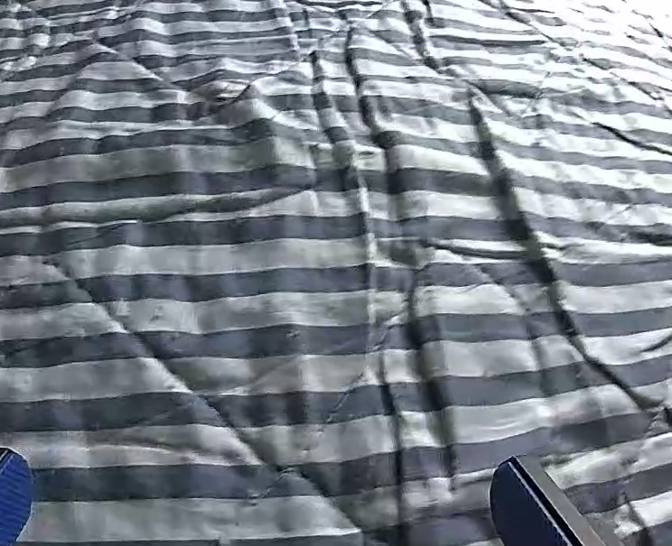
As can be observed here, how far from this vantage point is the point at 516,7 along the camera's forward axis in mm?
355

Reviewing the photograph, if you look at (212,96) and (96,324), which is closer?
(96,324)

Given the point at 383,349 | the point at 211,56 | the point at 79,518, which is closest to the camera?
the point at 79,518

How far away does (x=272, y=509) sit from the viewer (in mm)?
156

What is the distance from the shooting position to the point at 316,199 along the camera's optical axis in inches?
8.79

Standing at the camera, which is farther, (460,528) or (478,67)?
(478,67)

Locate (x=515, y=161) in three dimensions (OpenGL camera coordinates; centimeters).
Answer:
(8.7, 5.3, -25.6)

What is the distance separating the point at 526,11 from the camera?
1.164 feet

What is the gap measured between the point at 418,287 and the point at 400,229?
27 mm

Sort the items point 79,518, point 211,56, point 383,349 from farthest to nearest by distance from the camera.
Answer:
point 211,56, point 383,349, point 79,518

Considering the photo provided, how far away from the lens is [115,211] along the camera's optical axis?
0.206 metres

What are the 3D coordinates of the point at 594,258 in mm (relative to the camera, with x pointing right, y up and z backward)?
(117, 7, -231)

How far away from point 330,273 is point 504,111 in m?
0.146

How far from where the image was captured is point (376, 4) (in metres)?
0.322

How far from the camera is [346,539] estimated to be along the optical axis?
0.508 ft

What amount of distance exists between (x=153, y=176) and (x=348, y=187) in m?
0.081

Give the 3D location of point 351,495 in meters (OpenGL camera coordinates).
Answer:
(0.006, -0.069, -0.163)

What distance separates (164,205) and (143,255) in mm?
25

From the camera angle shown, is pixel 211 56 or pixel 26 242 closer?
pixel 26 242

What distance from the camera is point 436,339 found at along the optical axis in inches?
7.74

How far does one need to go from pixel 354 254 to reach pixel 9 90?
0.196m

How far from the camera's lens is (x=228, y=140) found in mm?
234

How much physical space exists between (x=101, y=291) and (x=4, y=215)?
60 mm
